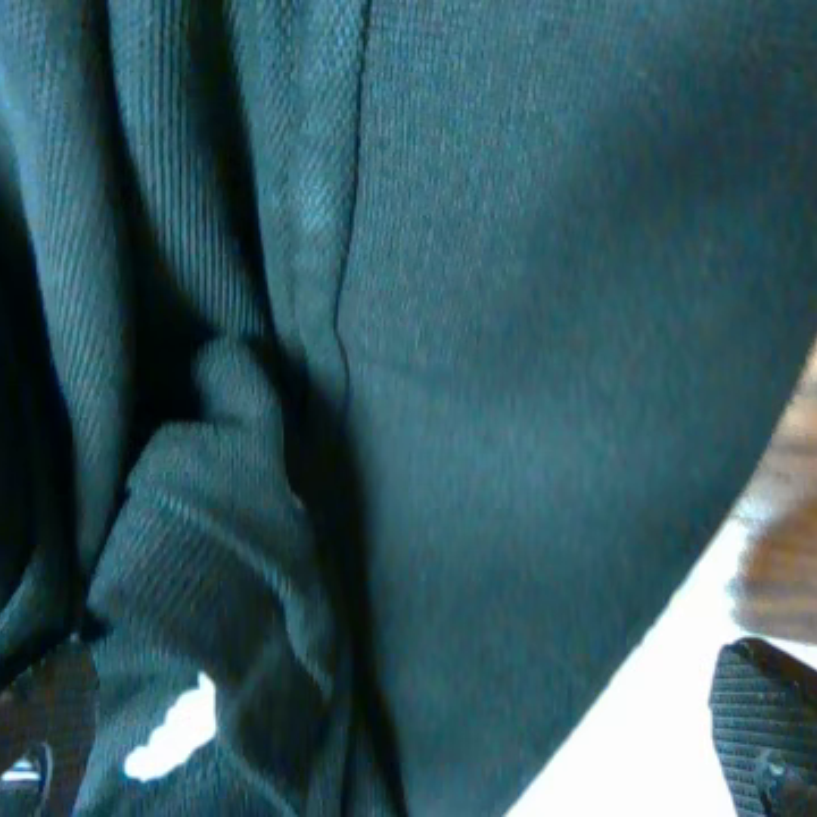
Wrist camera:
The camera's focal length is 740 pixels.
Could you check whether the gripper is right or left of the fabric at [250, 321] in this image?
right
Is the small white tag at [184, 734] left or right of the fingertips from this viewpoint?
left
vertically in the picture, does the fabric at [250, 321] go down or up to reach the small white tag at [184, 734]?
down
